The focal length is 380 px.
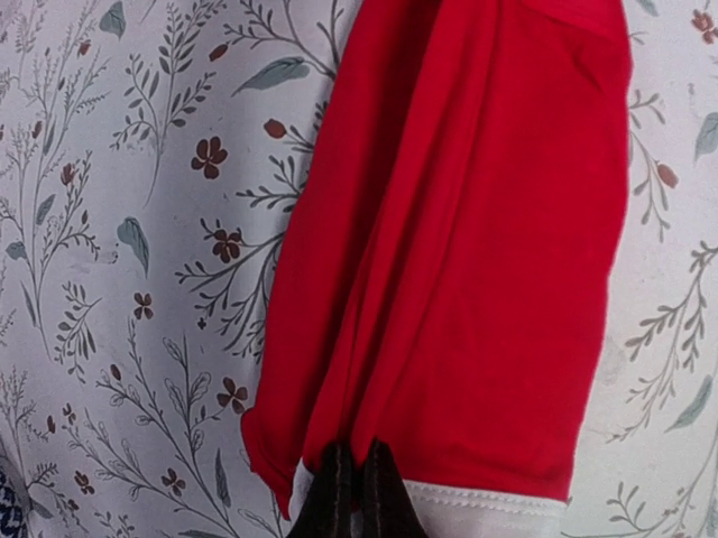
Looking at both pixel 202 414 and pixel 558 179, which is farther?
pixel 202 414

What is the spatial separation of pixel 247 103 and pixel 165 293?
8.2cm

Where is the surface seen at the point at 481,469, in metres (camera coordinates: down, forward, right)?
(0.063, 0.102, 0.038)

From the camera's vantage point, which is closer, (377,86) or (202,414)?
(377,86)

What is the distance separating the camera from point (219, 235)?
13.7cm

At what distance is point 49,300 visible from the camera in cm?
15.8

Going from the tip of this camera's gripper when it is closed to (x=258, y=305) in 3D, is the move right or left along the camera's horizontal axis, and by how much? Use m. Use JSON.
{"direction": "left", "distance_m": 0.035}

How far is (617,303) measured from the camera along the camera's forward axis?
0.110 metres

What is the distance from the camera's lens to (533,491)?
10.1cm

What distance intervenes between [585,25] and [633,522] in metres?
0.199

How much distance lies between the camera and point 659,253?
0.351 feet

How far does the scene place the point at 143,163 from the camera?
0.145m

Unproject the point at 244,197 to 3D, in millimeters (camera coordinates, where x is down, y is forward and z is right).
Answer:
(-24, 135, -41)

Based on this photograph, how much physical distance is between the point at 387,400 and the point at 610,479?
0.100m

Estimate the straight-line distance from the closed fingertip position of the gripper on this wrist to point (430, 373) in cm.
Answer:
3.1

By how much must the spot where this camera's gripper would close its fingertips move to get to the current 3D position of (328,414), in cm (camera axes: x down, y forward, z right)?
(-1.2, 0.1, -0.8)

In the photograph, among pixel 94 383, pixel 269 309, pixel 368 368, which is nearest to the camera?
pixel 368 368

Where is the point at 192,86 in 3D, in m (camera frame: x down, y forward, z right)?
(-0.075, 0.140, -0.069)

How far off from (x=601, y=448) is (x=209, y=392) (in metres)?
0.153

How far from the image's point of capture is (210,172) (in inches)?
5.43

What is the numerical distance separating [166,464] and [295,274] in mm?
114

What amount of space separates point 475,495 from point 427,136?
0.104m

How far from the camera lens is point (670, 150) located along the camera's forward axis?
105 millimetres

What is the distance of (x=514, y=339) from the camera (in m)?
0.106

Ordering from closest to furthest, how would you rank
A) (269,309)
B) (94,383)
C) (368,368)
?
(368,368), (269,309), (94,383)

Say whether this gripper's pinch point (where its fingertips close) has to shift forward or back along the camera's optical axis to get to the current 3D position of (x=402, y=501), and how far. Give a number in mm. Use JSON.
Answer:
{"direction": "back", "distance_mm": 29}

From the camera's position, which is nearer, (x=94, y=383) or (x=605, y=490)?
(x=605, y=490)
